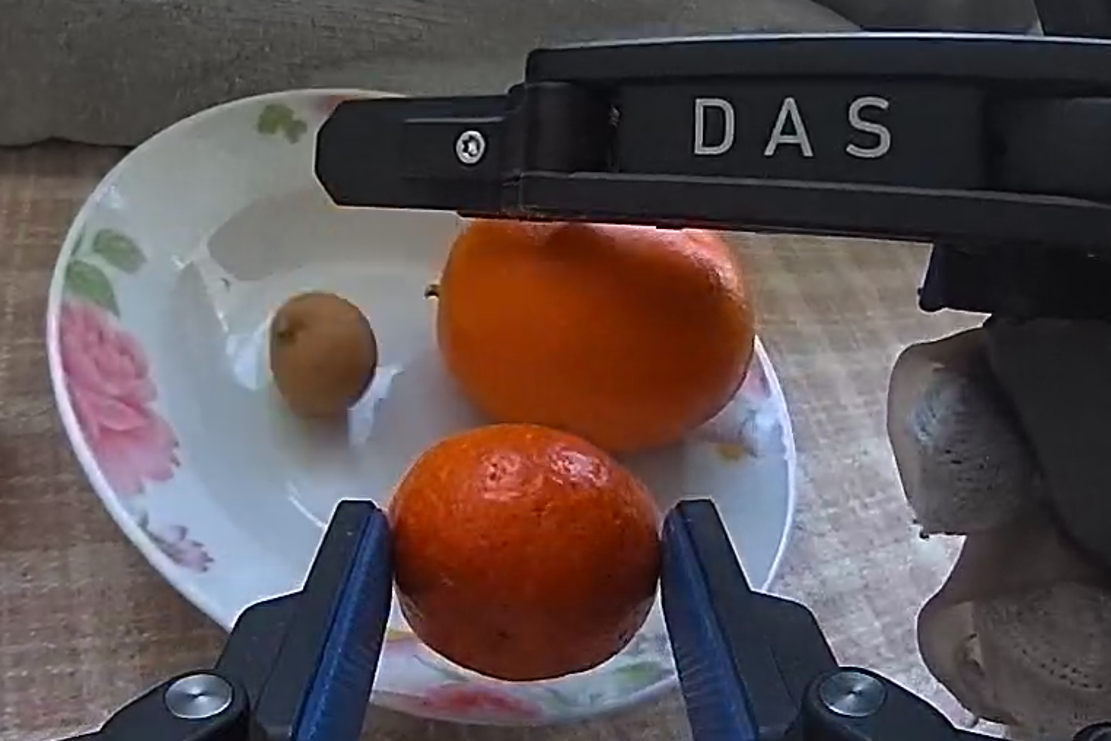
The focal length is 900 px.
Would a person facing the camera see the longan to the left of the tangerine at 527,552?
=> no
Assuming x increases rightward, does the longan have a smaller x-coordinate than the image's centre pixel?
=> yes
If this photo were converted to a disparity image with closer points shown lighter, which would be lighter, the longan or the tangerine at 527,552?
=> the tangerine
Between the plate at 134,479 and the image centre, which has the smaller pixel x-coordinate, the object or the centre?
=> the object
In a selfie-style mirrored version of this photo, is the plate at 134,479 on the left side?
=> no
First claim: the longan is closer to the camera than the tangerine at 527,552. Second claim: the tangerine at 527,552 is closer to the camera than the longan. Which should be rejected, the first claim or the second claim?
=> the first claim
